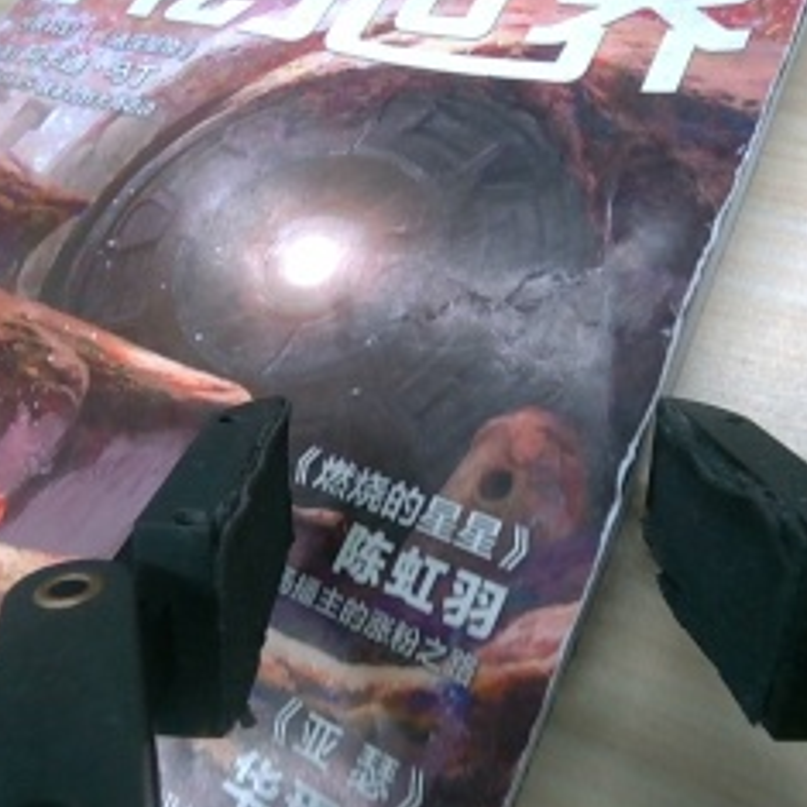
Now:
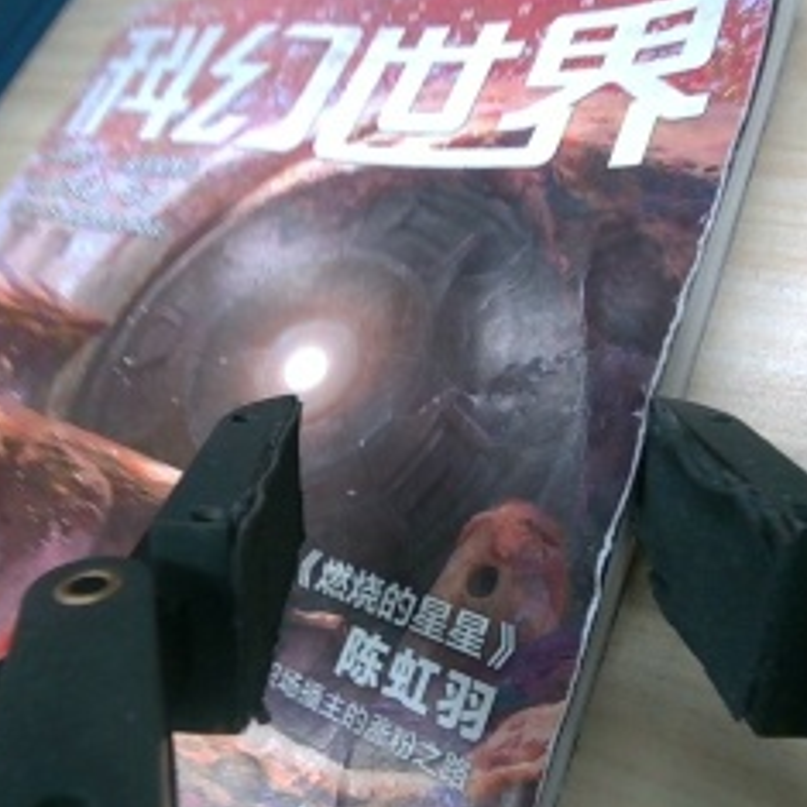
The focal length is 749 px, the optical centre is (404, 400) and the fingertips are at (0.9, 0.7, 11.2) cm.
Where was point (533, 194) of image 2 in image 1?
[561, 109]
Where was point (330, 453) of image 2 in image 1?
[333, 351]
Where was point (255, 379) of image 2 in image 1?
[254, 272]
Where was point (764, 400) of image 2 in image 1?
[776, 328]
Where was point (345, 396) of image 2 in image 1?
[351, 294]
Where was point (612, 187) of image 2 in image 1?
[645, 111]
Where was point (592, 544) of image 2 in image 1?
[613, 453]
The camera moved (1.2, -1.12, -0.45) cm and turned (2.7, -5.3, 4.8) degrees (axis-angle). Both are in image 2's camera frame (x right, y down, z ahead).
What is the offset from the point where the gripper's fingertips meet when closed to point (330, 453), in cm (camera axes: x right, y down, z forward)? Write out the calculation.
In image 1: (333, 351)
Lens distortion: small
Without the rotation = (333, 351) rotated by (-2.7, 5.3, -4.8) degrees = (400, 390)
Disparity in x = 400 − 330 = 70 px
Pixels from centre = 400 − 404 = -4 px
Depth = (focal length × move right − pixels from centre × move ahead) ÷ disparity = (749 × 1.2 − (-4) × (-0.45)) ÷ 70 = (898.8 − 1.8) ÷ 70 = 897 ÷ 70 = 12.8 cm
Right of the camera = (x − centre x) × depth ÷ focal length = (330 − 404) × 12.8 ÷ 749 = -1.3 cm
Down from the camera = (y − centre y) × depth ÷ focal length = (453 − 400) × 12.8 ÷ 749 = 0.9 cm
From the fingertips = (right, down, depth) − fingertips = (-1.3, 0.9, 12.8) − (0.9, 0.7, 11.2) = (-2.2, 0.2, 1.6) cm
Between the fingers? maybe
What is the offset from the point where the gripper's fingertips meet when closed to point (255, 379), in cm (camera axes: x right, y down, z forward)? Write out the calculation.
In image 1: (254, 272)
Lens distortion: small
Without the rotation = (254, 272) rotated by (-2.7, 5.3, -4.8) degrees = (317, 319)
Disparity in x = 317 − 255 = 62 px
Pixels from centre = 317 − 404 = -87 px
Depth = (focal length × move right − pixels from centre × move ahead) ÷ disparity = (749 × 1.2 − (-87) × (-0.45)) ÷ 62 = (898.8 − 39.15) ÷ 62 = 859.65 ÷ 62 = 13.9 cm
Right of the camera = (x − centre x) × depth ÷ focal length = (255 − 404) × 13.9 ÷ 749 = -2.8 cm
Down from the camera = (y − centre y) × depth ÷ focal length = (379 − 400) × 13.9 ÷ 749 = -0.4 cm
From the fingertips = (right, down, depth) − fingertips = (-2.8, -0.4, 13.9) − (0.9, 0.7, 11.2) = (-3.7, -1.1, 2.7) cm
Between the fingers? no
